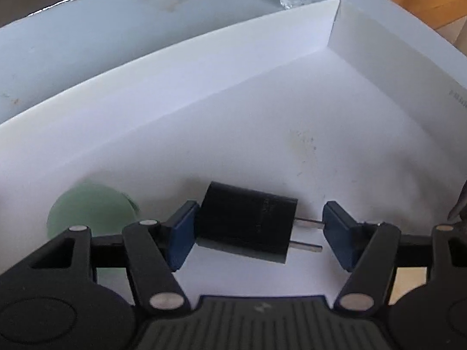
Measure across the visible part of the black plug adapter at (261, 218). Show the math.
True size ≈ 3.1 cm
Edges: (253, 257), (267, 193)
Apparent size = √((267 − 253)² + (257 − 193)²) = 66 px
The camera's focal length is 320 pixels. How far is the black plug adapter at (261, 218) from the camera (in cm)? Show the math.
Distance from the camera = focal length × true size ÷ apparent size = 320 × 3.1 ÷ 66 = 15.0 cm
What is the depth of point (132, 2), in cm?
28.8
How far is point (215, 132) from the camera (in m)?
0.194
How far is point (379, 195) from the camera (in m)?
0.178
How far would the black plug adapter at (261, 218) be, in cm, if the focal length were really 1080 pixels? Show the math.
Distance from the camera = focal length × true size ÷ apparent size = 1080 × 3.1 ÷ 66 = 50.7 cm
